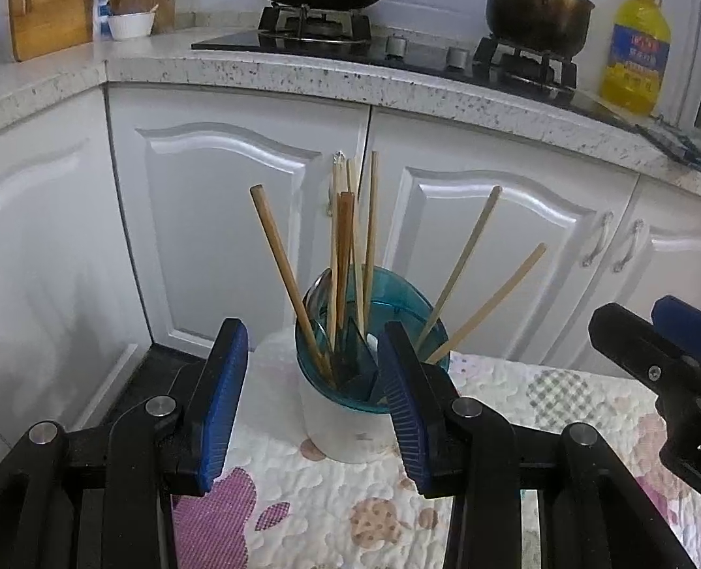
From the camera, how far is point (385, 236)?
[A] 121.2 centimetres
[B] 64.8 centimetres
[B] 64.8 centimetres
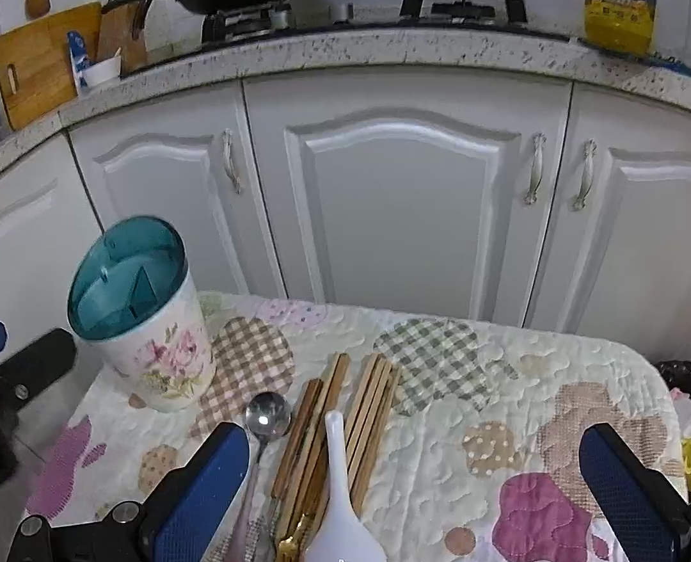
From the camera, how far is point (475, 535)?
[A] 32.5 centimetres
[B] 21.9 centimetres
[B] 21.9 centimetres
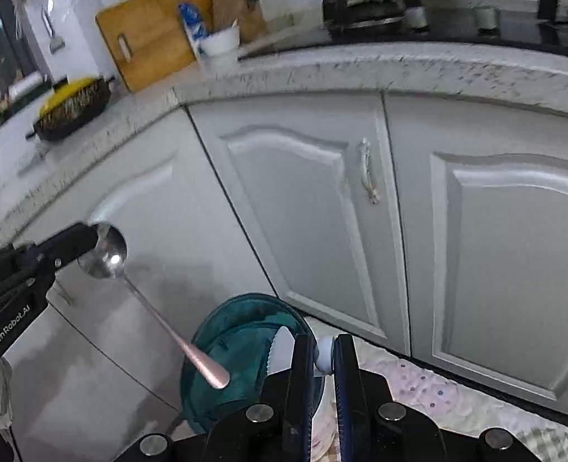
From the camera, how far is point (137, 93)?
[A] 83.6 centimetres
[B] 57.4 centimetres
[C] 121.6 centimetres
[A] 83.6 centimetres
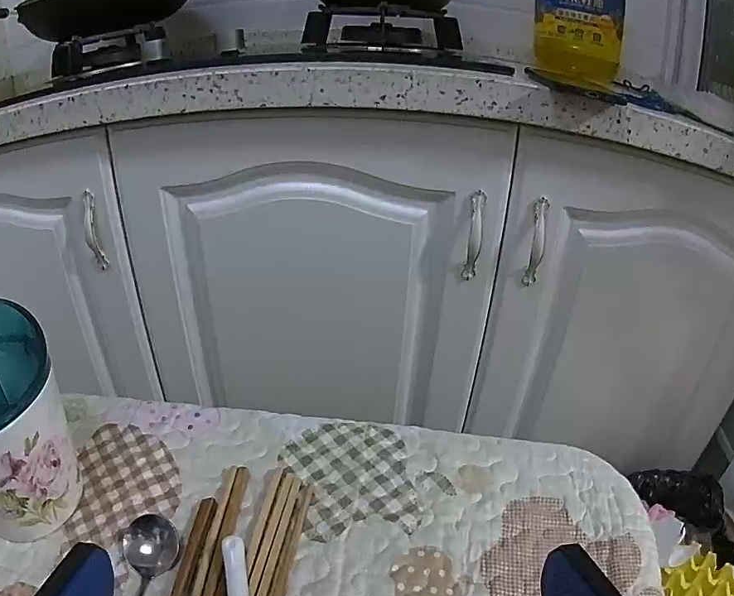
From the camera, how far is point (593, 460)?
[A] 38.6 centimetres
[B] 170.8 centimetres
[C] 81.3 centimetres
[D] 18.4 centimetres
[A] 38.6 centimetres
